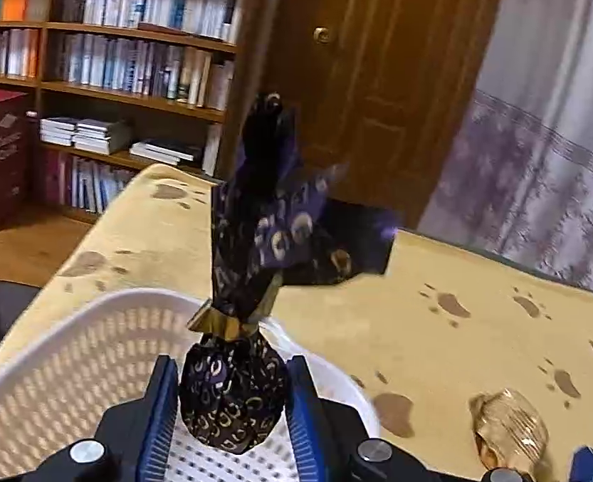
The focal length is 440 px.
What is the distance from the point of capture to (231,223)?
0.102 m

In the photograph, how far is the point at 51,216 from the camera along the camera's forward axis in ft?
5.608

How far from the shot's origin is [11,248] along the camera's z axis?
56.97 inches

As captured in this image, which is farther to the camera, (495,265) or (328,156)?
(328,156)

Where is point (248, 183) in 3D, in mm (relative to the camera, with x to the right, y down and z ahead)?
(-11, -13, 101)

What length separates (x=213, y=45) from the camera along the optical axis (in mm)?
1412

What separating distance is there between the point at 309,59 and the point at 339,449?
1.709 metres

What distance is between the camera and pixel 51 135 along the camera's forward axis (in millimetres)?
1585

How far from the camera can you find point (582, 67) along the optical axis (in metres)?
0.942

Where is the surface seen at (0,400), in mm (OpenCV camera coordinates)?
(-125, 69, 147)

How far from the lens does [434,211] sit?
1616mm

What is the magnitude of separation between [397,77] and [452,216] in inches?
22.79

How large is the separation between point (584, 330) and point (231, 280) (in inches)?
23.97

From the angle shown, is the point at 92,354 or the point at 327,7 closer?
the point at 92,354

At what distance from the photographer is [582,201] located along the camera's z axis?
37.00 inches

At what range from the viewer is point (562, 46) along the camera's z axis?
1.110m

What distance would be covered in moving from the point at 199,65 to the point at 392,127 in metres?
0.788

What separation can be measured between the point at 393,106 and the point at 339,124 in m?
0.234

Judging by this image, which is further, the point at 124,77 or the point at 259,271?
the point at 124,77

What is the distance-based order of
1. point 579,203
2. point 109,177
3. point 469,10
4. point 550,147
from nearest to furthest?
point 579,203 → point 550,147 → point 469,10 → point 109,177

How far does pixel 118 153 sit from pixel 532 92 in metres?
1.550

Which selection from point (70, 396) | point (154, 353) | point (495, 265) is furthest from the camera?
point (495, 265)

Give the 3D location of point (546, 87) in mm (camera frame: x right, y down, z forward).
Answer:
(820, -489, 1186)
